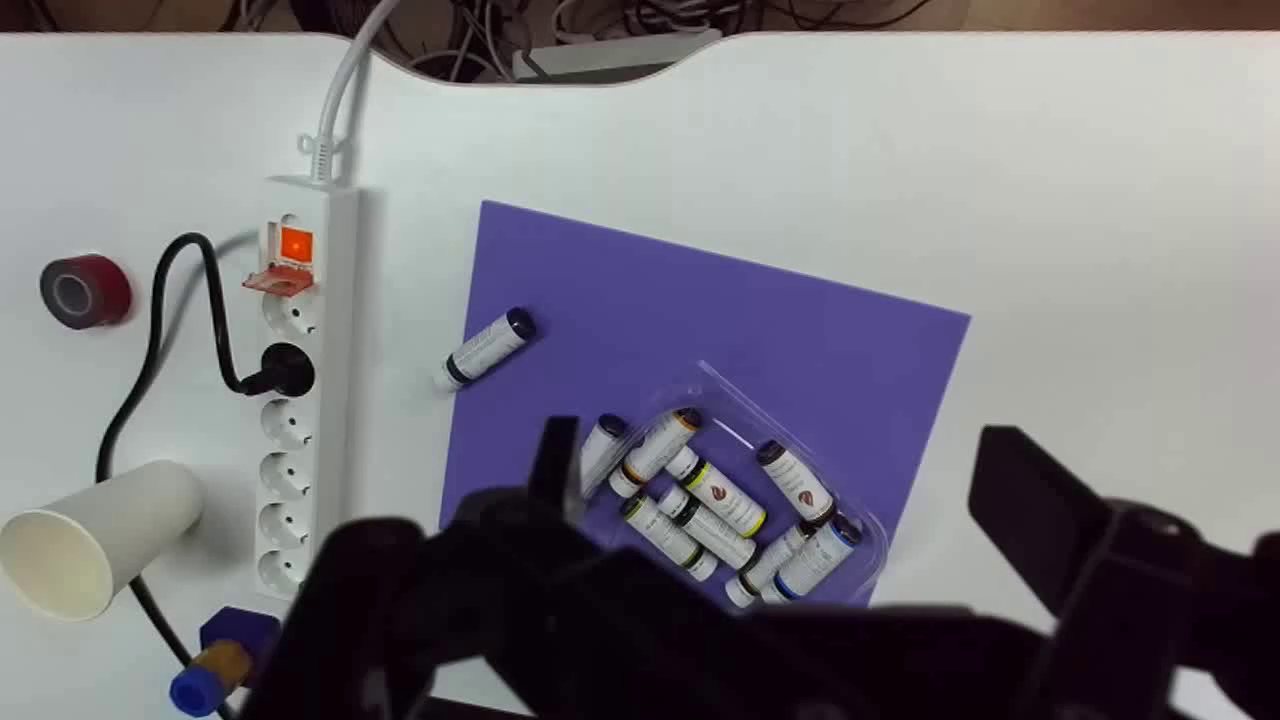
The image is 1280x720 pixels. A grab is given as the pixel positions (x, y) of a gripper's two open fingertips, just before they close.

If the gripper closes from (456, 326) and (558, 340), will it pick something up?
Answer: No

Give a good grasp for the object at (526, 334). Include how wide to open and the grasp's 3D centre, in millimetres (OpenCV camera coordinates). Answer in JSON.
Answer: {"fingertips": [[466, 323], [505, 374]], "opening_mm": 44, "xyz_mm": [-110, -10, 512]}

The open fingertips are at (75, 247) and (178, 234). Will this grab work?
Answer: No

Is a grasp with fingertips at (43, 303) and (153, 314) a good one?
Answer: Yes

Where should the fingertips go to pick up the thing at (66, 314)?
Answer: [[73, 241], [114, 335]]

